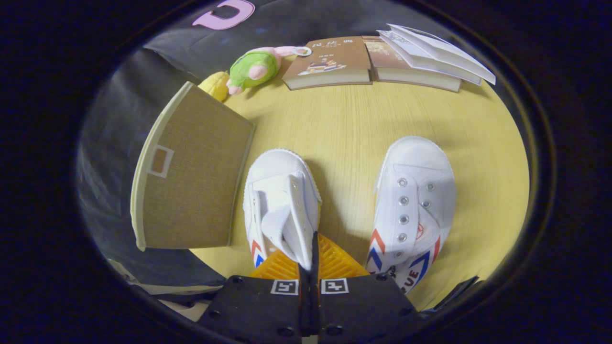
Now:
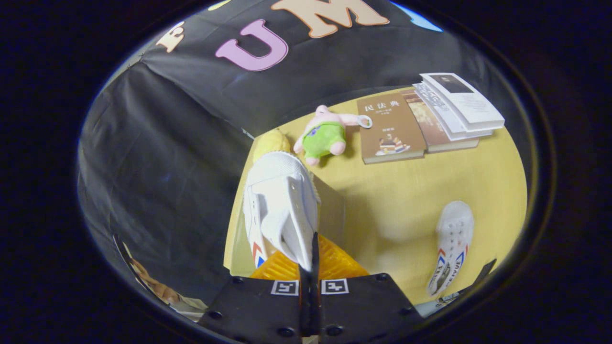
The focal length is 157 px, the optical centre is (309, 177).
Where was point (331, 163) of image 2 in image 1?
[258, 93]
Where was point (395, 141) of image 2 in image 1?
[329, 63]
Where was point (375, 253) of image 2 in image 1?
hidden
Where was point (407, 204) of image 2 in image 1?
[330, 136]
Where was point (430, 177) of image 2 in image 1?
[375, 104]
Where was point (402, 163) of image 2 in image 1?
[336, 88]
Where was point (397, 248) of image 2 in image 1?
hidden
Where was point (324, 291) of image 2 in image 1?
on the gripper
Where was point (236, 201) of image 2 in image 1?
hidden
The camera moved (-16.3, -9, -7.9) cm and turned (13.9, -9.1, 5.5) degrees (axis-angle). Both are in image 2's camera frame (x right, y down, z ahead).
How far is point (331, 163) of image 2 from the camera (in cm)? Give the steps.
Same point in image 1: (258, 93)
Lens distortion: too large to triangulate
Depth by eye ≈ 47.6 cm
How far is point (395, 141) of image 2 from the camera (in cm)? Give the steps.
Same point in image 1: (329, 63)
Lens distortion: too large to triangulate
Depth by eye ≈ 34.8 cm
